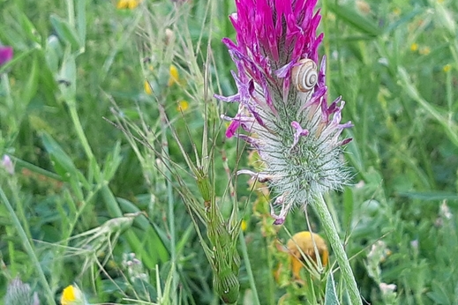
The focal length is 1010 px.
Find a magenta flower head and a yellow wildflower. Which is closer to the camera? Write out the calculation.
Magenta flower head: pixel (285, 83), depth ≈ 24.6 cm
Yellow wildflower: pixel (306, 250), depth ≈ 29.8 cm
Depths: 24.6 < 29.8
Answer: magenta flower head
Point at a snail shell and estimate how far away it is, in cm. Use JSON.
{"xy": [304, 75], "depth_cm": 24.3}
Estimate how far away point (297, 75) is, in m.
0.244
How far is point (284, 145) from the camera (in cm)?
25.1
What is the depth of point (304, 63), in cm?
24.2
